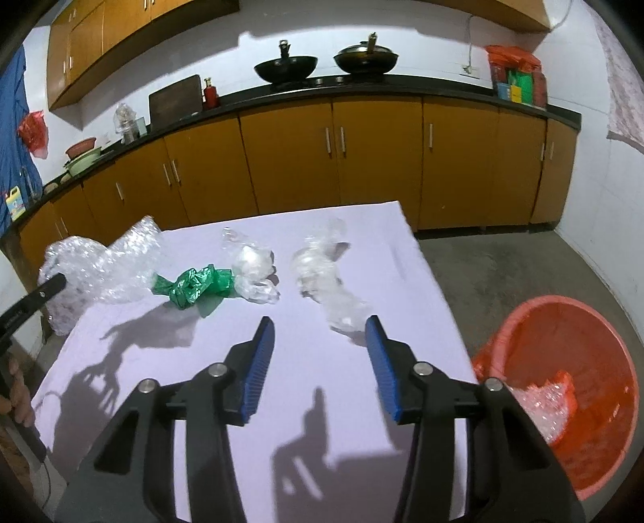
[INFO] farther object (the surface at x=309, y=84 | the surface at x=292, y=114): The surface at x=309, y=84.
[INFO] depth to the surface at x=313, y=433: 15.9 cm.
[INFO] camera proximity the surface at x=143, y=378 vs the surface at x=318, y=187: The surface at x=143, y=378.
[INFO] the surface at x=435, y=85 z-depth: 113.1 cm.
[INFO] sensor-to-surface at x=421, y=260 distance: 29.3 cm.
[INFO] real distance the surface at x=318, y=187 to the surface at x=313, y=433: 98.3 cm.
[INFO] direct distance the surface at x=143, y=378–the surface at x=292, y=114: 95.9 cm.
